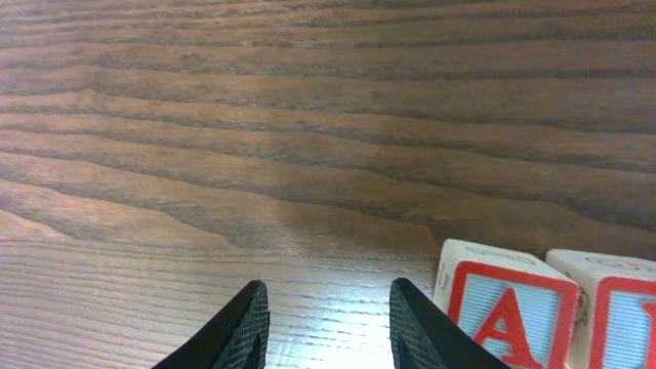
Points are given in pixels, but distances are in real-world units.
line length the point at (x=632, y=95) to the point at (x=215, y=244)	155 millimeters
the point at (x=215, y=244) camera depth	138 millimeters
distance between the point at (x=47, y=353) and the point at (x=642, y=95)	264 millimeters
